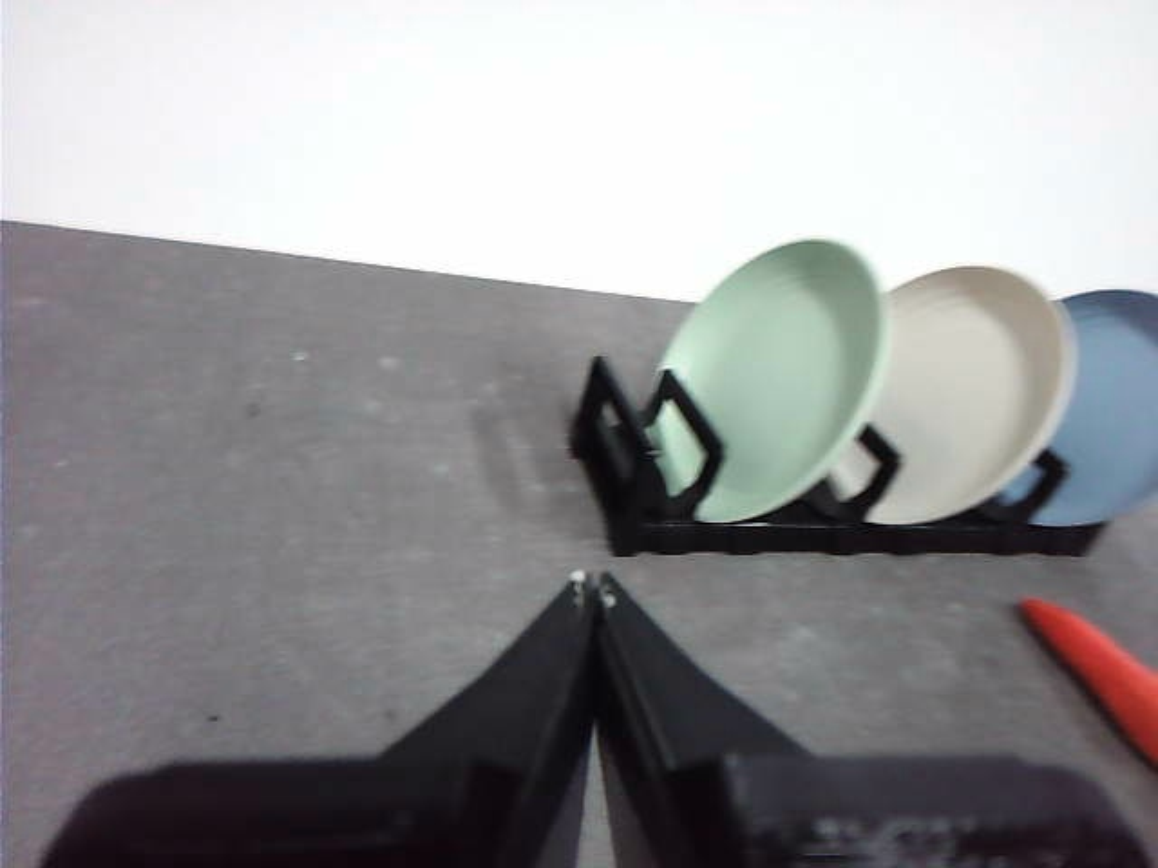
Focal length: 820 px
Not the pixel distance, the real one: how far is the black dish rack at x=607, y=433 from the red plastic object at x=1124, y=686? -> 34cm
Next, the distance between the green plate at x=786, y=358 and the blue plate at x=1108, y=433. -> 27cm
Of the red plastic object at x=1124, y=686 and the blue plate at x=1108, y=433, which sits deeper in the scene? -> The blue plate
